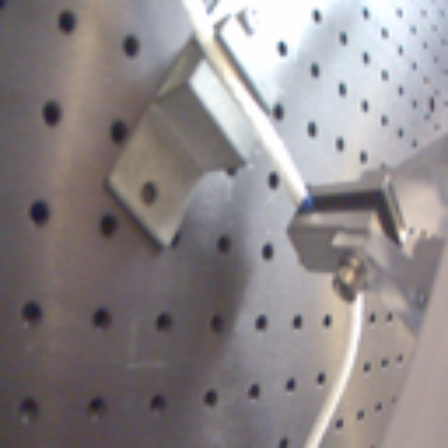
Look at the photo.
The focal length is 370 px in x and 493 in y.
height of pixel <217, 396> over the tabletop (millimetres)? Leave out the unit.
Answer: 0
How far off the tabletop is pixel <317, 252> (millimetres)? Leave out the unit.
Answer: 41
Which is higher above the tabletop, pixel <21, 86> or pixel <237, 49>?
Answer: pixel <237, 49>
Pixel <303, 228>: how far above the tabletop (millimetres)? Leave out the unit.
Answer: 38
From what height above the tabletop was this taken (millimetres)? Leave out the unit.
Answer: 123
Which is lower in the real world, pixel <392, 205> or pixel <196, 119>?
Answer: pixel <196, 119>
